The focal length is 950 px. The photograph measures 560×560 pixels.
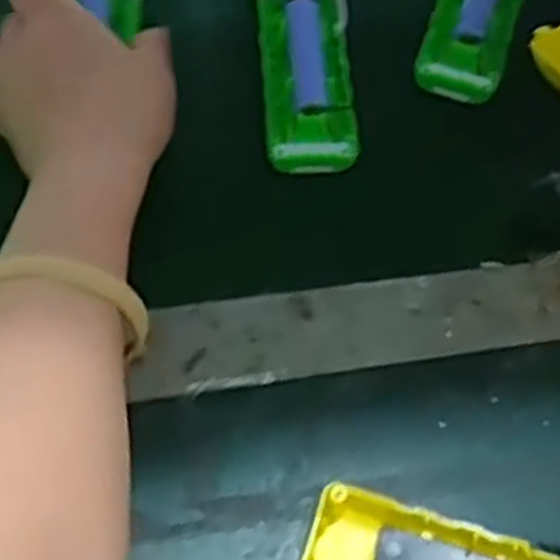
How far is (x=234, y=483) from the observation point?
37.5cm

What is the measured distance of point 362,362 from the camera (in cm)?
40.3

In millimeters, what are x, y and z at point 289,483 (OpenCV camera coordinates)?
(4, 81, 379)

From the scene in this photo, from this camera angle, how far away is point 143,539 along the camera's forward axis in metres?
0.357

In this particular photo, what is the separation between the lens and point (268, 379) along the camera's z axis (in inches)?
15.60

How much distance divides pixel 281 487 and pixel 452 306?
117mm

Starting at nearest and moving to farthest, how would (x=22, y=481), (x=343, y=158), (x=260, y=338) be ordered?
(x=22, y=481), (x=260, y=338), (x=343, y=158)

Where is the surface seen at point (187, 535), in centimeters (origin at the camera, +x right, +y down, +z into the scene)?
(-3.5, 9.7, 36.2)

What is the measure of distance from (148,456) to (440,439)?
0.402ft

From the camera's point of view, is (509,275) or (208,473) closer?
(208,473)

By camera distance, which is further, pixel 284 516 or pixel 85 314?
pixel 284 516

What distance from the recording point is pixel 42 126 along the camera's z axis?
0.391 metres

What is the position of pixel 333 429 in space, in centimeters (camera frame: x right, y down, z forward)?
(2.2, 6.2, 39.3)

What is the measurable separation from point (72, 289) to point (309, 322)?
0.427 feet

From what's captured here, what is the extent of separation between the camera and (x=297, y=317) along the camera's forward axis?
1.365ft

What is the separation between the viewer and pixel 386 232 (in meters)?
0.627

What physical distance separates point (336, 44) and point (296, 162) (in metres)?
0.074

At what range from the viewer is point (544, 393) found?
0.406 m

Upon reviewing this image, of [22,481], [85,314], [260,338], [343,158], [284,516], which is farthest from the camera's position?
[343,158]

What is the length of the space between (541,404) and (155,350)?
165 millimetres

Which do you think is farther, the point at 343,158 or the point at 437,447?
the point at 343,158

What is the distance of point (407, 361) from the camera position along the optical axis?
40.7cm

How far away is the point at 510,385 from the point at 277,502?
114 millimetres
